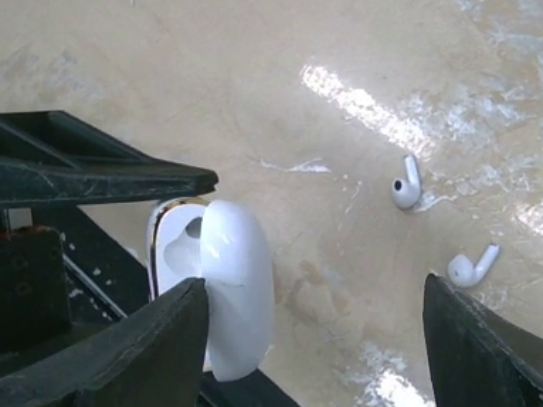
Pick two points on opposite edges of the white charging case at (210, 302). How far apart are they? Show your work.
Physical size ≈ 4.8 cm
Edge pixels: (210, 202), (210, 368)
Size in pixels = 368 − 202 = 166 px
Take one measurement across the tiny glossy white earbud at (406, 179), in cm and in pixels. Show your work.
Physical size ≈ 3.2 cm
Edge pixels: (406, 156), (406, 209)
Size in pixels = 209 − 156 = 53 px
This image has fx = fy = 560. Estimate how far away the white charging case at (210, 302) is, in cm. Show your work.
Depth = focal length × physical size ÷ size in pixels = 560 × 4.8 ÷ 166 = 16.2 cm
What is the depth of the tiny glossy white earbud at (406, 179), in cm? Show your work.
Depth = focal length × physical size ÷ size in pixels = 560 × 3.2 ÷ 53 = 33.8 cm
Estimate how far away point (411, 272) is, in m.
0.321
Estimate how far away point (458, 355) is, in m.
0.109
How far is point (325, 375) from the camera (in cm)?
32.8
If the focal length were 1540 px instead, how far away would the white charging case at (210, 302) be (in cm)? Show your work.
Depth = focal length × physical size ÷ size in pixels = 1540 × 4.8 ÷ 166 = 44.5 cm
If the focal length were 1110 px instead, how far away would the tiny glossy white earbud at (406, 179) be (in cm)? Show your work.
Depth = focal length × physical size ÷ size in pixels = 1110 × 3.2 ÷ 53 = 67.0 cm
